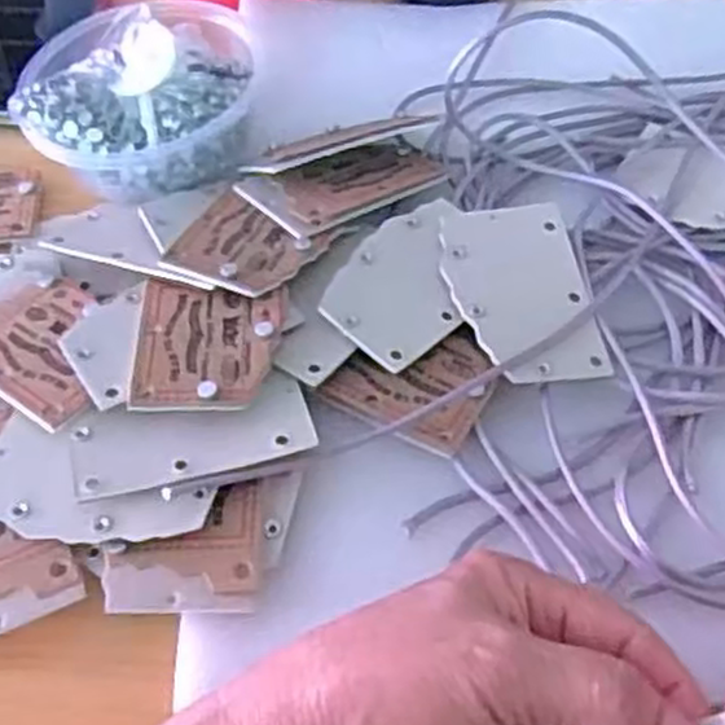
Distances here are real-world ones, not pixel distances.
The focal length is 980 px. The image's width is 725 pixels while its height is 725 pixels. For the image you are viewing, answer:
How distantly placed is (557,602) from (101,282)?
0.233 m

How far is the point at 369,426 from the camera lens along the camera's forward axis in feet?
1.205

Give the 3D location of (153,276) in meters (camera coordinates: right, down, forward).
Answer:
(-0.083, -0.034, 0.391)

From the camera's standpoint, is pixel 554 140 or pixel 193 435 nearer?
pixel 193 435

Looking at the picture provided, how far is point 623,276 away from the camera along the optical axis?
0.404 m

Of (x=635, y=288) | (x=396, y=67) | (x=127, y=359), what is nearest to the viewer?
(x=127, y=359)

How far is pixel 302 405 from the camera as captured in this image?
0.362 meters

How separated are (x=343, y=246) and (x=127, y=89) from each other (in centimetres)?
11.5

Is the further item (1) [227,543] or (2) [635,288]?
(2) [635,288]

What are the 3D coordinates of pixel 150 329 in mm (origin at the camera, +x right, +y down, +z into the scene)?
(-80, -13, 374)

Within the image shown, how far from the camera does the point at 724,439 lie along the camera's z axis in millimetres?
369

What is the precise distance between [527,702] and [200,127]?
27.9 centimetres

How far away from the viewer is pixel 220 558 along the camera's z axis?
33.8 cm

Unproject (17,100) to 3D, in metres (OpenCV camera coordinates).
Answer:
(-0.145, -0.110, 0.411)

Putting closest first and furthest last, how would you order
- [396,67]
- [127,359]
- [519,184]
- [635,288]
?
[127,359] < [635,288] < [519,184] < [396,67]

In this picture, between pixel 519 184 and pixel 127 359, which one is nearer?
pixel 127 359

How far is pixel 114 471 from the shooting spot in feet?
1.125

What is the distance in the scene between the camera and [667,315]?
396mm

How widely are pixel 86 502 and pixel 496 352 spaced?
158 millimetres

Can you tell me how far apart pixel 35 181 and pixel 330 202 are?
0.148 m

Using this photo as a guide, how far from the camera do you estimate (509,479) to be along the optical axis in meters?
0.360

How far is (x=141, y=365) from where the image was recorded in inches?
14.27

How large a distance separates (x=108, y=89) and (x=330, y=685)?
280mm
